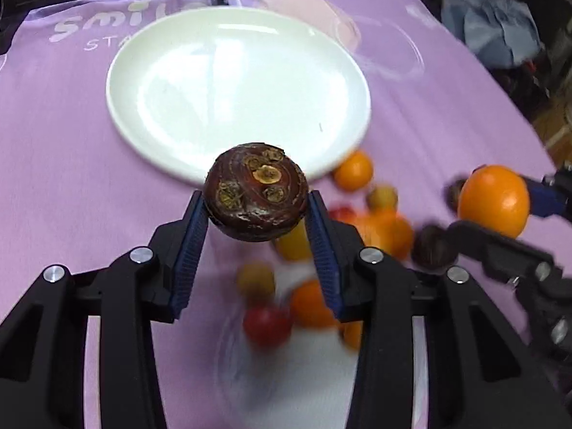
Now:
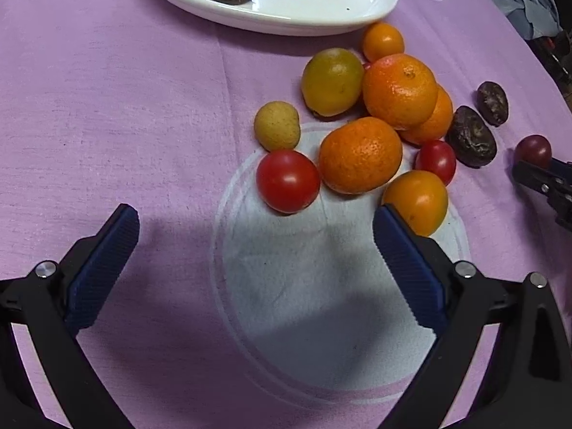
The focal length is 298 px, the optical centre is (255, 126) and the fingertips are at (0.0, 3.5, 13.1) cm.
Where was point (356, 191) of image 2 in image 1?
[324, 325]
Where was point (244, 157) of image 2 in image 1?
[231, 305]
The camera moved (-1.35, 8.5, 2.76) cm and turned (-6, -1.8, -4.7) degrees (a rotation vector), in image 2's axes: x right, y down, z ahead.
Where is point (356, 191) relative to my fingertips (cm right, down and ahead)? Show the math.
Match in image 1: (324, 325)
Lens distortion: too large to triangulate
Depth ≈ 13.8 cm
Right of the camera ≈ 5.0 cm
Down from the camera ≈ 3.2 cm
Offset = (right, down, depth) - fingertips = (5.0, 3.2, 13.8) - (0.0, 3.5, 13.1) = (5.0, -0.3, 0.7) cm
Would closing now pinch that exact spot? maybe
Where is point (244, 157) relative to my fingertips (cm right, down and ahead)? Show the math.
Match in image 1: (231, 305)
Lens distortion: too large to triangulate
Depth ≈ 16.1 cm
Right of the camera = (x - centre x) * depth / focal length = (244 - 255) * 16.1 / 298 = -0.6 cm
Down from the camera = (y - centre y) * depth / focal length = (157 - 126) * 16.1 / 298 = 1.7 cm
Offset = (right, down, depth) - fingertips = (-0.6, 1.7, 16.1) - (0.0, 3.5, 13.1) = (-0.6, -1.8, 3.0) cm
Would closing now pinch that exact spot? no
